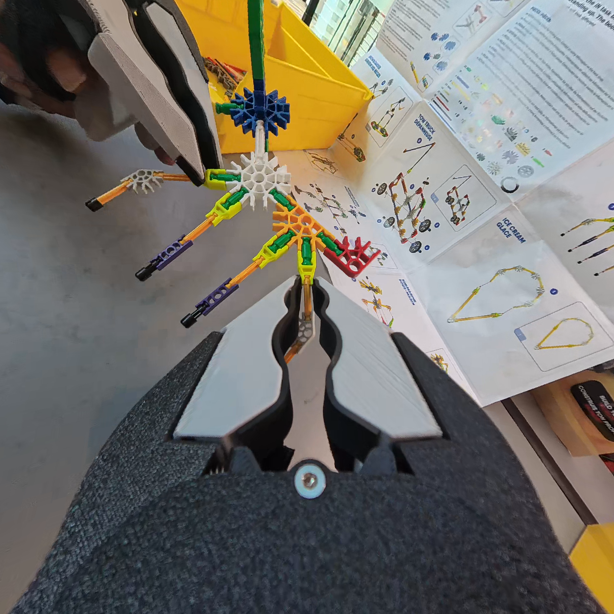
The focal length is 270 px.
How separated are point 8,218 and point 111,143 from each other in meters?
0.111

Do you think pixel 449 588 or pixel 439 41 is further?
pixel 439 41

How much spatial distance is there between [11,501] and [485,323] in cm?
39.1

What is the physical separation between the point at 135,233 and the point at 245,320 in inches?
5.78

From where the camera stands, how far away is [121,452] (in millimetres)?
60

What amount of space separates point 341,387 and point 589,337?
33.9 cm

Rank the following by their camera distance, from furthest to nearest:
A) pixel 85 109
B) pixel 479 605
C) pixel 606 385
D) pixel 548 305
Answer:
pixel 606 385 → pixel 548 305 → pixel 85 109 → pixel 479 605

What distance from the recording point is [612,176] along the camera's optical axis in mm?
263

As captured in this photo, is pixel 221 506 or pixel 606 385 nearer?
pixel 221 506

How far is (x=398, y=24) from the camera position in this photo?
0.402 m

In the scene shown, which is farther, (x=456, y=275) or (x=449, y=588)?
(x=456, y=275)

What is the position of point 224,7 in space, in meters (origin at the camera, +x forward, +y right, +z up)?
(0.372, -0.113, 0.409)

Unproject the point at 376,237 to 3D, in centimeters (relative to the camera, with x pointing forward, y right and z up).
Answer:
(39.6, 10.1, 10.2)

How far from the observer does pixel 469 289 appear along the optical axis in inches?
13.08

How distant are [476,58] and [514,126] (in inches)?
4.05

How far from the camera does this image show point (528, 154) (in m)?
0.299

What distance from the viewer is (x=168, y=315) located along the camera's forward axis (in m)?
0.175

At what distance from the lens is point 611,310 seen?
10.43 inches

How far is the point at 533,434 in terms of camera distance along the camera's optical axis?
1.102 ft

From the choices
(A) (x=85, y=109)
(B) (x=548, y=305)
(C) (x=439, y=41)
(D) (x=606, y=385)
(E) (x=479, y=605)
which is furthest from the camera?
(C) (x=439, y=41)

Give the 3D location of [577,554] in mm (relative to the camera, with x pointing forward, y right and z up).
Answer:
(243, 247, -226)

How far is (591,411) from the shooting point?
0.335 meters

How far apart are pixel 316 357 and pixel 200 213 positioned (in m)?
0.161
